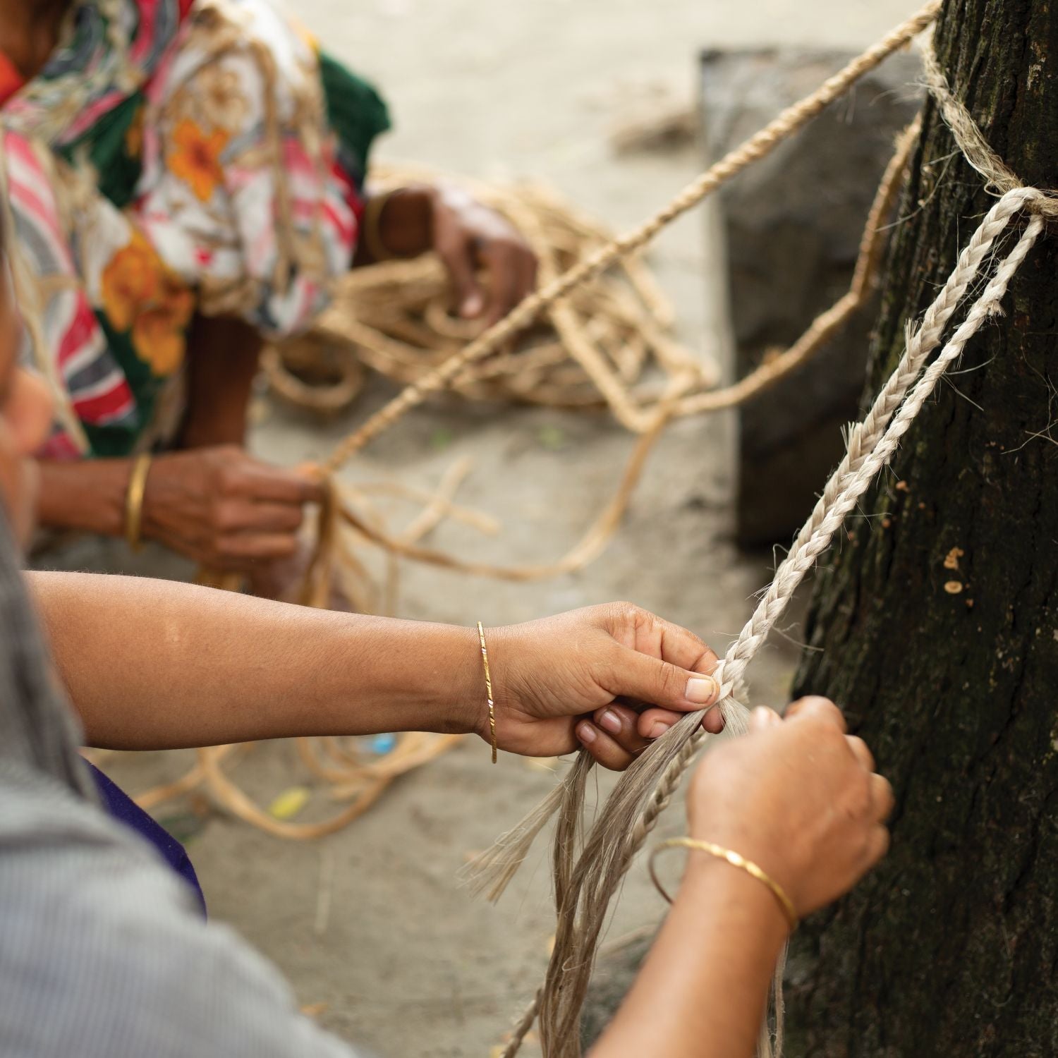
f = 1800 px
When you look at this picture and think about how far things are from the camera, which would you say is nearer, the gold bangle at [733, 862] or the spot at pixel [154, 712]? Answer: the gold bangle at [733, 862]
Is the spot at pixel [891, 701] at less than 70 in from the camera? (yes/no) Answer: yes
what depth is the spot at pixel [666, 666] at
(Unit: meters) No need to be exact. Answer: 1.04 m
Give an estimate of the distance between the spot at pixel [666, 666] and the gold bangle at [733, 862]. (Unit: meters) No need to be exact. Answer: 0.18 m
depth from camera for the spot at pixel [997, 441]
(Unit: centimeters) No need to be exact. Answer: 106 cm
